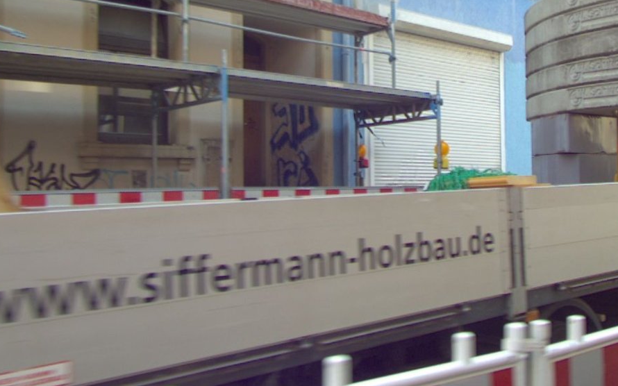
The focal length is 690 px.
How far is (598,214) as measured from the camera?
3.98 meters

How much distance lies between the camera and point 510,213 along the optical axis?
3.46 meters

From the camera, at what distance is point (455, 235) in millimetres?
3207

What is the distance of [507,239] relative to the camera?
3.45m

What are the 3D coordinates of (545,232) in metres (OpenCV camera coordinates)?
(1.27, 0.20, 3.67)

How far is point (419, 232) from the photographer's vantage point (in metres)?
3.10

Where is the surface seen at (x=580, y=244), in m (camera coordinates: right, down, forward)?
(1.53, 0.28, 3.82)

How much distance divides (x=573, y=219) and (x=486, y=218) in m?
0.78

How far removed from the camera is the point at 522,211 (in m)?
3.51

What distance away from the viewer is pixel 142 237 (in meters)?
4.92

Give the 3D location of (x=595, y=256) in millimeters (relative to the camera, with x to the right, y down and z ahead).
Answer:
(1675, 353, 3983)

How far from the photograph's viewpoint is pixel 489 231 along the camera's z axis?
11.3 feet

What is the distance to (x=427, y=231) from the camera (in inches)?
121

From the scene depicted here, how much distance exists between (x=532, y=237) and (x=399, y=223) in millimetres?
1005

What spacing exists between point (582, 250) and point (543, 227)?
433mm
